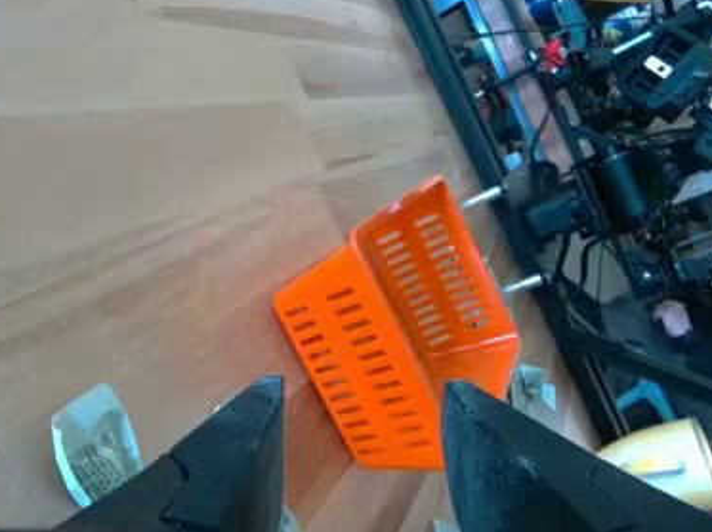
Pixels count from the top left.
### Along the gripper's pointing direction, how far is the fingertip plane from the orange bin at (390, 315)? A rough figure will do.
13 centimetres from the fingertips.

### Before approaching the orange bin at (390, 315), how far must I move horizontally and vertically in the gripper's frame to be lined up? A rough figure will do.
Shift 2 centimetres right and 3 centimetres down.

